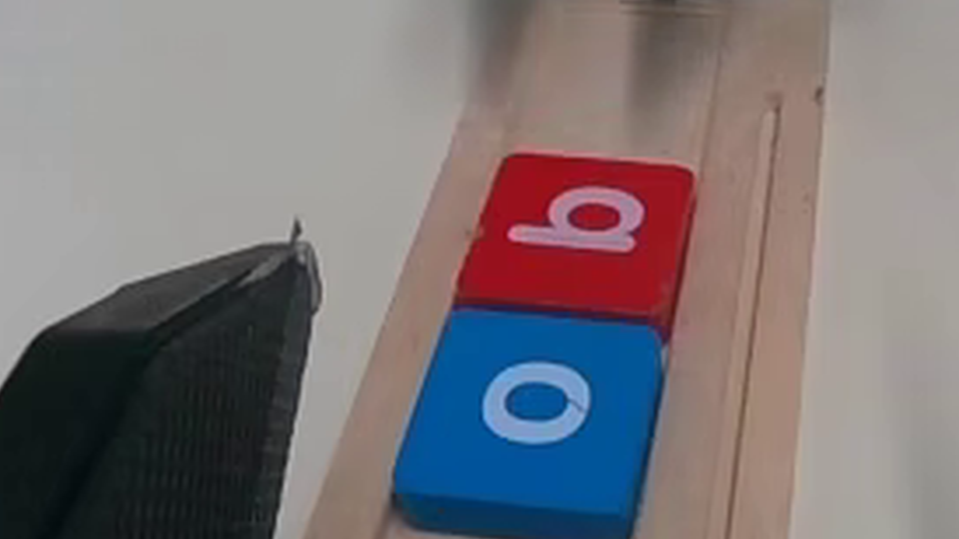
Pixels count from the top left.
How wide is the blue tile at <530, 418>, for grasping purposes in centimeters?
3.0cm wide.
